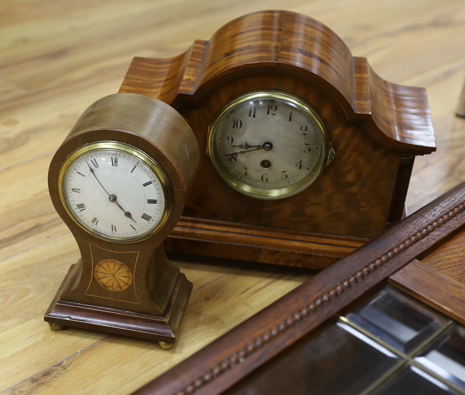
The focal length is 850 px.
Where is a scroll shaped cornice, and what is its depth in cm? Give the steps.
Position in the image: (294, 59)
Endpoints: (136, 59), (428, 106)
Span in the image = √((428 - 136)² + (106 - 59)²) = 296 px
True span ≈ 33.5 cm
Depth = focal length · true span / span in the image = 850 · 33.5 / 296 = 96.2 cm
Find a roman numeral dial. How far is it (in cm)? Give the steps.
Position in the image: (115, 192)
Endpoints: (67, 169), (166, 216)
Span in the image = √((166 - 67)² + (216 - 169)²) = 110 px
True span ≈ 11.1 cm
Depth = focal length · true span / span in the image = 850 · 11.1 / 110 = 85.8 cm
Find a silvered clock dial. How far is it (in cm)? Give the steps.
Position in the image: (269, 144)
Endpoints: (208, 136), (330, 152)
Span in the image = √((330 - 208)² + (152 - 136)²) = 123 px
True span ≈ 13.9 cm
Depth = focal length · true span / span in the image = 850 · 13.9 / 123 = 96.1 cm
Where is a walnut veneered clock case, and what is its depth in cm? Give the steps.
Position in the image: (287, 141)
Endpoints: (133, 59), (400, 215)
Span in the image = √((400 - 133)² + (215 - 59)²) = 309 px
True span ≈ 35.4 cm
Depth = focal length · true span / span in the image = 850 · 35.4 / 309 = 97.4 cm
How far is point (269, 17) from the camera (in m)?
0.964
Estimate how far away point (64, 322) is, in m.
0.932
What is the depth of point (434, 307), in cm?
72.8
